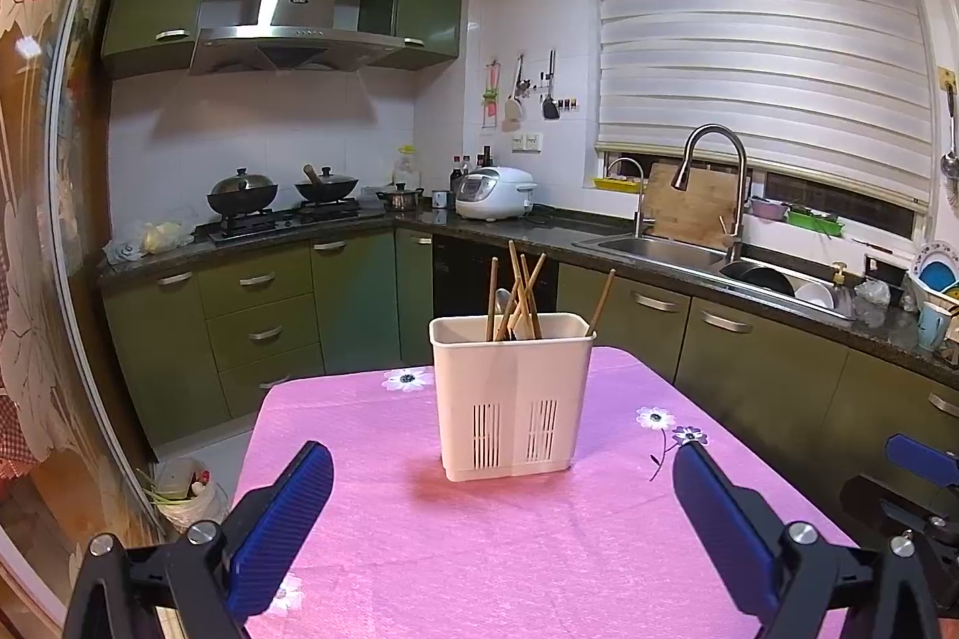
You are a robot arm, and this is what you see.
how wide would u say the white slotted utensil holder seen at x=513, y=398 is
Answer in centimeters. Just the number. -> 13.5
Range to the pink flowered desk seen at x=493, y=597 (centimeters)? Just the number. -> 27.6
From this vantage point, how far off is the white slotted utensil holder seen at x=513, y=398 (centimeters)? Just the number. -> 36.9
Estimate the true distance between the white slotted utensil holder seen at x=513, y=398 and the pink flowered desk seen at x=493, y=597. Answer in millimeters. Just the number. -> 175
